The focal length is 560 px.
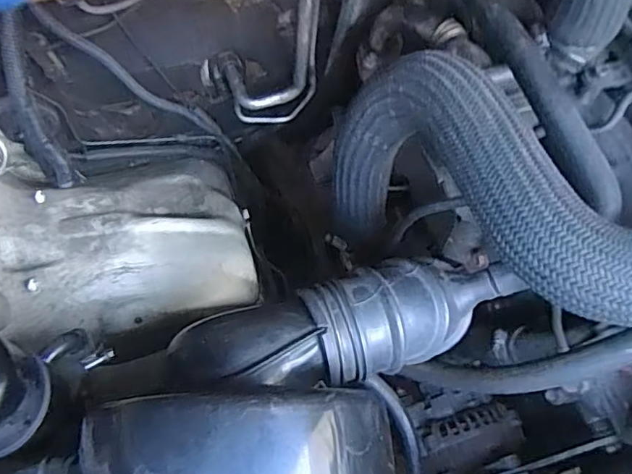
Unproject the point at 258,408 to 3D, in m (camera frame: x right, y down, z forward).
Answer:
(-0.031, 0.091, 0.289)

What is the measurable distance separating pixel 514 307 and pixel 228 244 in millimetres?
340

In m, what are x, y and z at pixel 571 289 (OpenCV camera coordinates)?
(0.146, 0.031, 0.336)

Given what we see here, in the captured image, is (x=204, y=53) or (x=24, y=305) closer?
(x=24, y=305)

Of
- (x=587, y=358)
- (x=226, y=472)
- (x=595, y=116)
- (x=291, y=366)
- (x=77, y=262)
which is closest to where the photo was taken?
(x=226, y=472)

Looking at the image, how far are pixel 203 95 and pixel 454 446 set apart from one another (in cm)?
51.7

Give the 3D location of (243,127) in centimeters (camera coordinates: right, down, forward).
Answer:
(-10.9, -16.0, 84.0)

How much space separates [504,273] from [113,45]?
45.8 cm

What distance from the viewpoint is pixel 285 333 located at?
0.367m

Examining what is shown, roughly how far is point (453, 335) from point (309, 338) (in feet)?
0.414

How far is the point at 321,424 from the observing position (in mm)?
300

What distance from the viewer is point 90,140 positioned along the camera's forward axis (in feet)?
2.365

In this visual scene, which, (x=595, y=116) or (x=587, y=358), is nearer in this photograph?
(x=587, y=358)

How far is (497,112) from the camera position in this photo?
37.3cm

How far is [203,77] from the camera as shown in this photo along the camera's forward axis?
713 millimetres

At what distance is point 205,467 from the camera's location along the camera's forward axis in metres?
0.275

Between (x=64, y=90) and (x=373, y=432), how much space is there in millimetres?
532

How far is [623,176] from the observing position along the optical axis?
456 mm

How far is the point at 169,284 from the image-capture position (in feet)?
1.876

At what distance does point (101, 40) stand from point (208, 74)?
5.93 inches

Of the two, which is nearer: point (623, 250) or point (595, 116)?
point (623, 250)

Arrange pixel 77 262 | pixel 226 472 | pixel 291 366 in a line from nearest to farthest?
pixel 226 472 → pixel 291 366 → pixel 77 262

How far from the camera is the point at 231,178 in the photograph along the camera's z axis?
2.743ft
